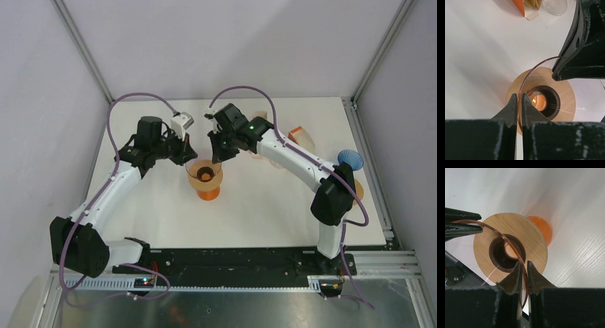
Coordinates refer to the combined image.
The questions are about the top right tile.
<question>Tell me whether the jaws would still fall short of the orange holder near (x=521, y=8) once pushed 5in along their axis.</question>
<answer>yes</answer>
